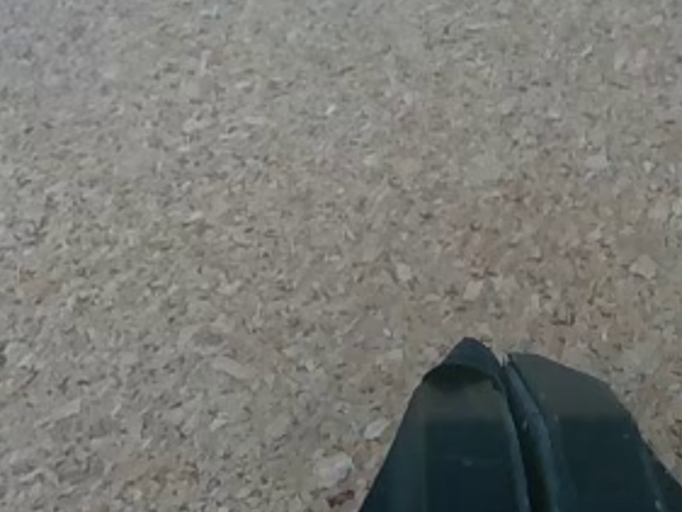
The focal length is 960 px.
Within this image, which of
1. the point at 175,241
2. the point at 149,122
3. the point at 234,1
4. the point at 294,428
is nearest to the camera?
the point at 294,428

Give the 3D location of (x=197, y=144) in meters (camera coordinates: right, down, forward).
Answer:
(-0.021, -0.017, 0.149)

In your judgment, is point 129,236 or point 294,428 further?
point 129,236

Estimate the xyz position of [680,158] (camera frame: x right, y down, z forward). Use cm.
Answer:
(4.9, -1.4, 13.5)

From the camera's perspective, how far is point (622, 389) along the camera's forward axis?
0.108 metres

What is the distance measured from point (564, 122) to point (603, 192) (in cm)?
1.7

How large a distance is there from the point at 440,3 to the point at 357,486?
0.099m

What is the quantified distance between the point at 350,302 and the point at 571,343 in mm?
28

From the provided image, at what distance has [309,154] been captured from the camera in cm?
14.4

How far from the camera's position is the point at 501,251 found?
0.126 m

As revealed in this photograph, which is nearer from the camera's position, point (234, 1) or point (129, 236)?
point (129, 236)

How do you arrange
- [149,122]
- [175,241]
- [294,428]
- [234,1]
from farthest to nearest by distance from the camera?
[234,1], [149,122], [175,241], [294,428]

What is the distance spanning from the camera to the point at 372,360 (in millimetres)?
115

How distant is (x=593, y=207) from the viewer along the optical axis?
13.0 centimetres

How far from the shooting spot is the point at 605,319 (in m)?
0.116

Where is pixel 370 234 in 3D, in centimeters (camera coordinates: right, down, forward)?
(0.4, -0.3, 13.1)

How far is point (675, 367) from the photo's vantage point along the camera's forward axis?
0.109 meters

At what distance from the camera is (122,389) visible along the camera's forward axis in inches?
4.57

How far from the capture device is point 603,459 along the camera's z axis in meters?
0.075

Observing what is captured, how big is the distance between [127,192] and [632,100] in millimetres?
77

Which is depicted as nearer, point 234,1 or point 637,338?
point 637,338

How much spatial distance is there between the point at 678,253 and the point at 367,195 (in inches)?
1.71

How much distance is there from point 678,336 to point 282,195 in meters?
0.058
